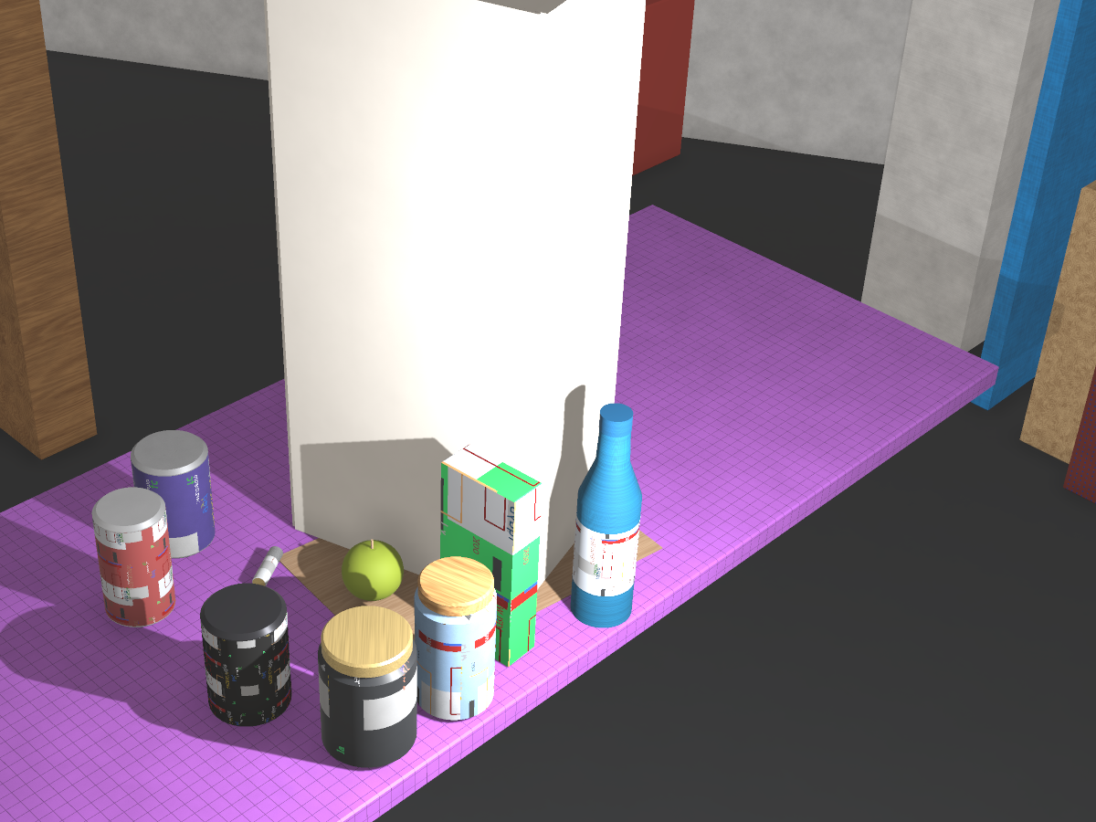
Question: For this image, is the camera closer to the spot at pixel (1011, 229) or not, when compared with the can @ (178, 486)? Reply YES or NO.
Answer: NO

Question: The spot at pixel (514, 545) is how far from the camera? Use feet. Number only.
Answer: 4.9

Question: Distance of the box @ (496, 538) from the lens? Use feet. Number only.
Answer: 4.9

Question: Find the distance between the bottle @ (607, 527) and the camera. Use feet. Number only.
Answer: 5.1

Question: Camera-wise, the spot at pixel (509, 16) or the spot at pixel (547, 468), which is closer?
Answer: spot at pixel (509, 16)

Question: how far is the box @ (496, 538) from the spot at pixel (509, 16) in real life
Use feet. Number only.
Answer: 1.5

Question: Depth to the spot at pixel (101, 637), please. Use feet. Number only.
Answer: 5.2

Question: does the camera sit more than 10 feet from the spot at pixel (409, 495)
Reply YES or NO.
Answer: NO

